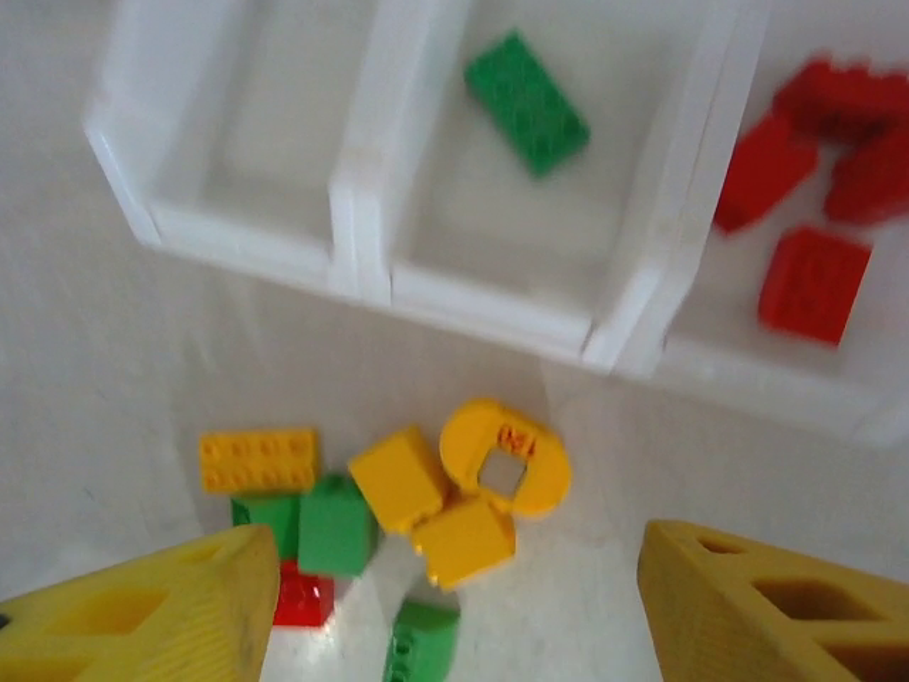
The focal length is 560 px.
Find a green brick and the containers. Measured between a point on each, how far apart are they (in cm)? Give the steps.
Green brick: pixel (526, 104), depth ~ 26.3 cm
Containers: pixel (362, 213), depth ~ 22.3 cm
Offset in the image plane ~ 9.4 cm
Depth offset = 26.3 - 22.3 = 4.0 cm
Straight-line distance = sqrt(offset in the image plane**2 + depth offset**2) = sqrt(9.4**2 + 4.0**2) = 10.2 cm
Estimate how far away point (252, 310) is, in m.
0.305
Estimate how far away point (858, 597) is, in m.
0.065
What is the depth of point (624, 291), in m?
0.219
